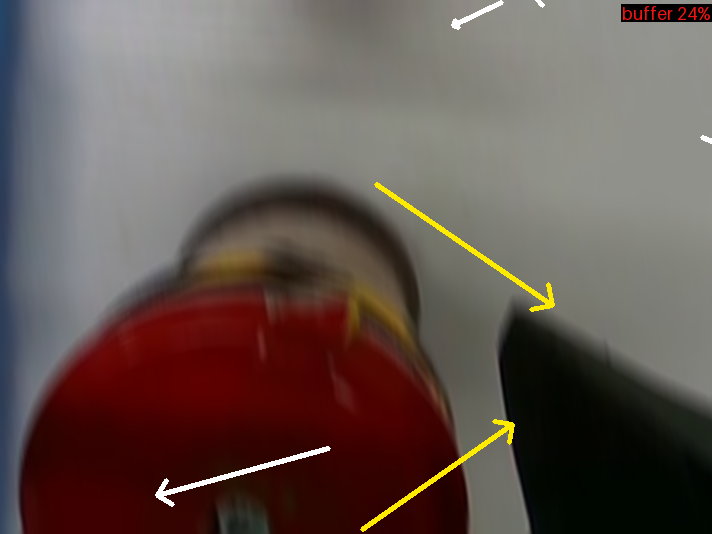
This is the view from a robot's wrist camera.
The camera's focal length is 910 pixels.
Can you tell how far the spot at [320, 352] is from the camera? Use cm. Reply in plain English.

Seen from the camera, the spot at [320, 352] lies at a depth of 12.4cm.

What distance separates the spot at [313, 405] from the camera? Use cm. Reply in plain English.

The spot at [313, 405] is at a depth of 12.5cm.

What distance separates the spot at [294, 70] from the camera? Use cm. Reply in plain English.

Seen from the camera, the spot at [294, 70] lies at a depth of 24.8cm.

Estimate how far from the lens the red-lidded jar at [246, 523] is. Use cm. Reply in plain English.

The red-lidded jar at [246, 523] lies at roughly 12.9cm from the camera.

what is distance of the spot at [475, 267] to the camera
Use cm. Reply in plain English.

The spot at [475, 267] is at a depth of 26.0cm.

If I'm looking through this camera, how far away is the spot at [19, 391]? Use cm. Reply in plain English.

From where the picture was taken, the spot at [19, 391] is about 27.0cm away.

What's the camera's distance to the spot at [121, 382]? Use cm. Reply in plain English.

The camera sees the spot at [121, 382] at a depth of 12.6cm.

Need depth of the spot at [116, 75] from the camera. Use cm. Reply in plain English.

Seen from the camera, the spot at [116, 75] lies at a depth of 24.9cm.

